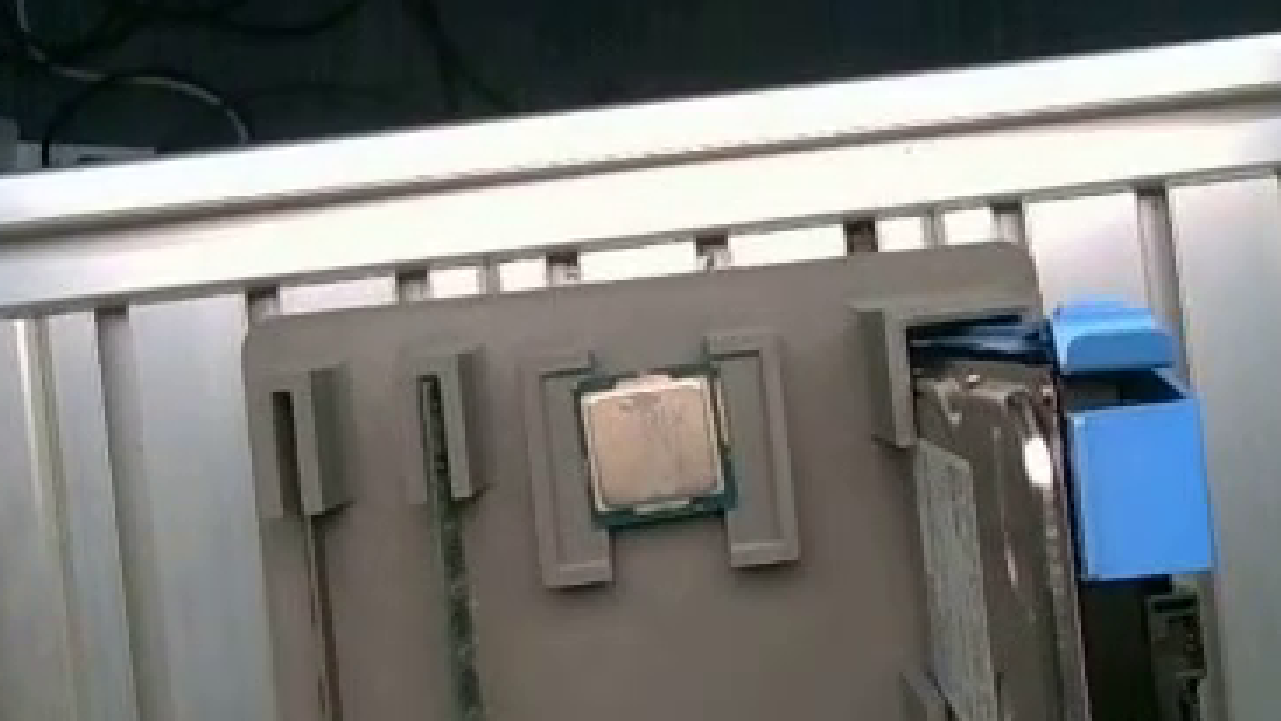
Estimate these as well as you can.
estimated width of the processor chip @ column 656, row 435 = 3.4 cm
